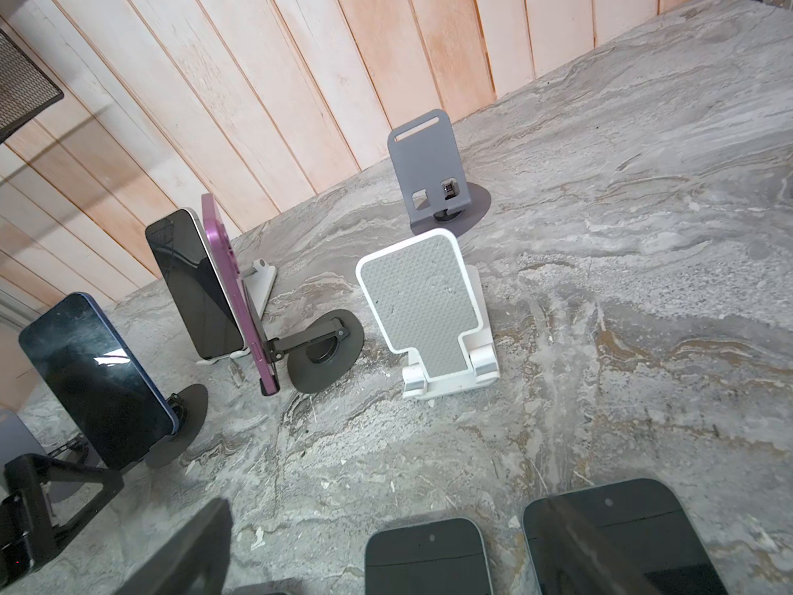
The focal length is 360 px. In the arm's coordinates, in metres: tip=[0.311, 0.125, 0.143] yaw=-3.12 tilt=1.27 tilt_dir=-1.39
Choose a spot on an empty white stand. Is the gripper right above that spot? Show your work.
Empty white stand: pixel (423, 309)
Going straight down, the gripper lands at: (501, 589)
Gap right in the picture ≈ -0.003 m
Gap up in the picture ≈ 0.130 m
Picture right, in the arm's axes = (cos(yaw), sin(yaw)) = (cos(-3.12), sin(-3.12)) = (-1.000, -0.022)
Picture up, in the arm's axes = (-sin(yaw), cos(yaw)) = (0.022, -1.000)
Move = gap right · picture right + gap up · picture up = -0.003 · (-1.000, -0.022) + 0.130 · (0.022, -1.000) = (0.006, -0.130) m
Target = tip + move = (0.311, 0.125) + (0.006, -0.130) = (0.317, -0.005) m
Length of the move = √(0.006² + (-0.130)²) = 0.130 m
Lined up (within 0.02 m)? 0.130 ≥ 0.02, so no
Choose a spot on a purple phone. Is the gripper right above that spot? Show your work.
Purple phone: pixel (234, 288)
Going straight down, the gripper lands at: (501, 589)
Gap right in the picture ≈ -0.113 m
Gap up in the picture ≈ 0.148 m
Picture right, in the arm's axes = (cos(yaw), sin(yaw)) = (cos(-3.12), sin(-3.12)) = (-1.000, -0.022)
Picture up, in the arm's axes = (-sin(yaw), cos(yaw)) = (0.022, -1.000)
Move = gap right · picture right + gap up · picture up = -0.113 · (-1.000, -0.022) + 0.148 · (0.022, -1.000) = (0.116, -0.146) m
Target = tip + move = (0.311, 0.125) + (0.116, -0.146) = (0.427, -0.021) m
Length of the move = √(0.116² + (-0.146)²) = 0.186 m
Lined up (within 0.02 m)? 0.186 ≥ 0.02, so no
